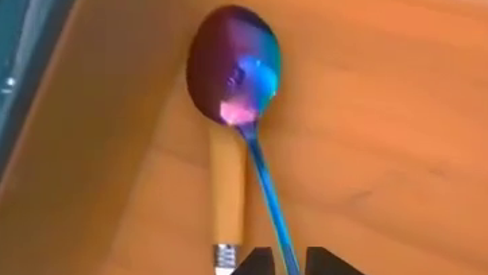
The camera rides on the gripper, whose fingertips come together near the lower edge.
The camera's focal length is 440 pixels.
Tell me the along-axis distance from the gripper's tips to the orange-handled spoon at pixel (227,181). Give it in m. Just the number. 0.083
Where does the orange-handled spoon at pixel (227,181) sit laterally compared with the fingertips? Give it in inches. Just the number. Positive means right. -0.9
